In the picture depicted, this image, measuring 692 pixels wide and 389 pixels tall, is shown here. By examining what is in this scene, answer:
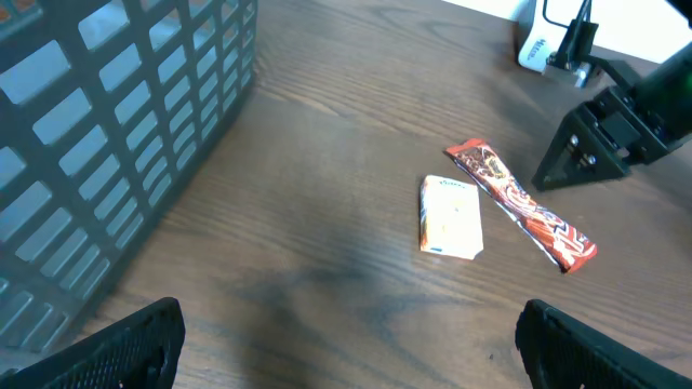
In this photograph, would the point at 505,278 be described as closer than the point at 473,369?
No

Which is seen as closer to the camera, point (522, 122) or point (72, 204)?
point (72, 204)

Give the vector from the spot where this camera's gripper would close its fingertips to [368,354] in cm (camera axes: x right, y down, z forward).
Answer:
(1.6, 8.9, 17.5)

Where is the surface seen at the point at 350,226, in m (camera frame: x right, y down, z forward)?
(0.002, 0.028, 0.325)

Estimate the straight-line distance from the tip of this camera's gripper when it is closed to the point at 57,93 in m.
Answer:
0.143

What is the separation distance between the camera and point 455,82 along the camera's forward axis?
1.537ft

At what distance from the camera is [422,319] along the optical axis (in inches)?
11.52

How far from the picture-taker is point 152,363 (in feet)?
0.276

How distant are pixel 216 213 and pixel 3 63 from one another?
0.201 metres

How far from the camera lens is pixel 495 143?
0.421 meters

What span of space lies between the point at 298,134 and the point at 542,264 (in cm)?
27.8

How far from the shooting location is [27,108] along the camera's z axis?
0.421ft

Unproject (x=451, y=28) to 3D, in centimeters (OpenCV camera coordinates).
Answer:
(15.8, -25.8, 53.9)

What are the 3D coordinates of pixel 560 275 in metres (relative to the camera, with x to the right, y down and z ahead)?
(0.207, 0.078, 0.342)

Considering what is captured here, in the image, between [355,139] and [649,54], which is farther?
[649,54]

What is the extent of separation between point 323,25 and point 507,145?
0.957 feet

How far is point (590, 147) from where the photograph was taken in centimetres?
29.0

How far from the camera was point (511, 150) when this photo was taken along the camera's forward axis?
1.376ft

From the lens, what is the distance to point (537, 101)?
483 mm

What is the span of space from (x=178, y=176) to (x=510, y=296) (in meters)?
0.308

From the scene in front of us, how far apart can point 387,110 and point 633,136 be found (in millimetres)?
234

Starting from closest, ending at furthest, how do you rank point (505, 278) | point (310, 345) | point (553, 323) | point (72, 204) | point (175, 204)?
point (553, 323)
point (72, 204)
point (310, 345)
point (175, 204)
point (505, 278)

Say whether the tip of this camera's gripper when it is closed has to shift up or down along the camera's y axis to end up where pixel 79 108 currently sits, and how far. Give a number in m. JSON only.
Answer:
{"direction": "up", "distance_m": 0.072}

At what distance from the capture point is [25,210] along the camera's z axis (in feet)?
0.479

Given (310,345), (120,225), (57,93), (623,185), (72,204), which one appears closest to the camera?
(57,93)

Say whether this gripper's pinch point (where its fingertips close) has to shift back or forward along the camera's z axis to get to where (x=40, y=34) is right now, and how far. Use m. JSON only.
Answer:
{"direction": "forward", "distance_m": 0.027}
